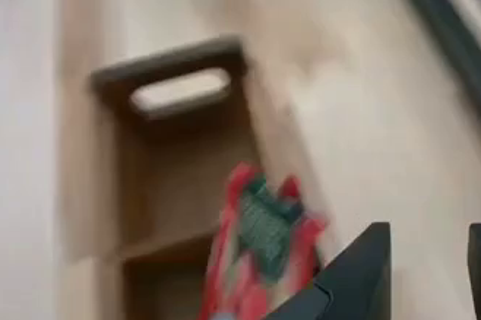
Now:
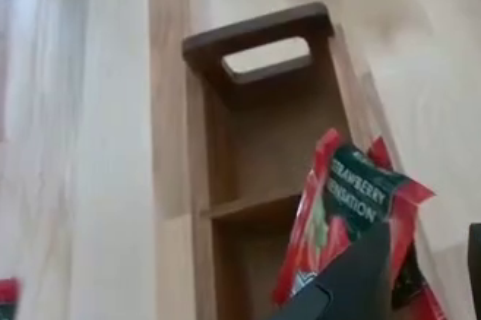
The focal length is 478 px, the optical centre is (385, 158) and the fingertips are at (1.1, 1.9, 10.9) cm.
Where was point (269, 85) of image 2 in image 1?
[183, 120]
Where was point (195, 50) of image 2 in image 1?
[106, 84]
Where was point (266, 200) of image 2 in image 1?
[179, 241]
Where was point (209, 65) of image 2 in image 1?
[121, 99]
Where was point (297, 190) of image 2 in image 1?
[211, 228]
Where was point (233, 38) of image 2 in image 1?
[146, 73]
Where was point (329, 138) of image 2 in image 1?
[244, 176]
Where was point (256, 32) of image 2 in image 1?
[170, 67]
